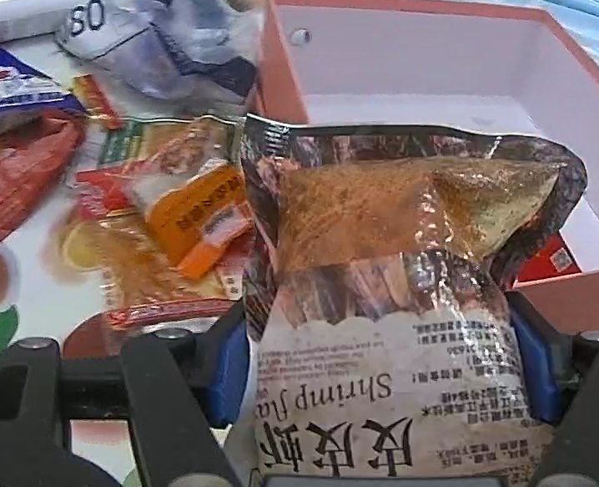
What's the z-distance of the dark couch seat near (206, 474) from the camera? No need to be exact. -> not in this picture
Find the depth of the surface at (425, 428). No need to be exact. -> 105 millimeters
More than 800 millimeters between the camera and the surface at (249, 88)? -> no
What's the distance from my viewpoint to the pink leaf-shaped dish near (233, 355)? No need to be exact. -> can't see any pink leaf-shaped dish
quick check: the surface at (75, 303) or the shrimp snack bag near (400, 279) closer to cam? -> the shrimp snack bag near (400, 279)
